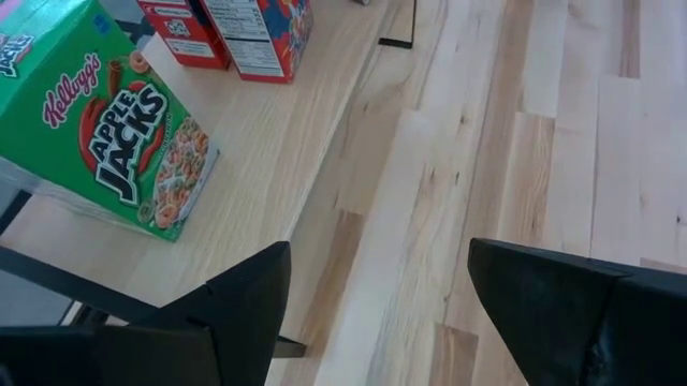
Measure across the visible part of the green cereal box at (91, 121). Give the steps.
Physical span ≈ 7.1 cm
Edges: (59, 186), (131, 44)
Span in the image = √((131 − 59)² + (186 − 44)²) = 159 px
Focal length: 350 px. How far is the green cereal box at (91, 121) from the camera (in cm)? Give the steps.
Distance from the camera = focal length × physical span ÷ span in the image = 350 × 7.1 ÷ 159 = 15.6 cm
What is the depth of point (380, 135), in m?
0.415
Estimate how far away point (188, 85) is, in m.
0.277
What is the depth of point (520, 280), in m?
0.081
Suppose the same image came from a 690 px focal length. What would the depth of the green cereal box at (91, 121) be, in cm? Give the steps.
Distance from the camera = focal length × physical span ÷ span in the image = 690 × 7.1 ÷ 159 = 30.8 cm
